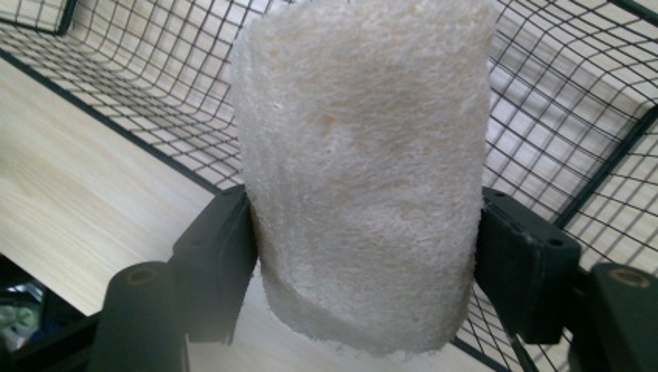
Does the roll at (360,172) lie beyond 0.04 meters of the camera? yes
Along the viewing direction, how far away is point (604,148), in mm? roughly 191 millimeters
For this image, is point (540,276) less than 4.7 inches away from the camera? yes
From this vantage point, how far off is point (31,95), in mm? roughly 270 millimeters
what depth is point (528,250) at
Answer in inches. roughly 2.7 inches
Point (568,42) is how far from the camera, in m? roughly 0.184 meters
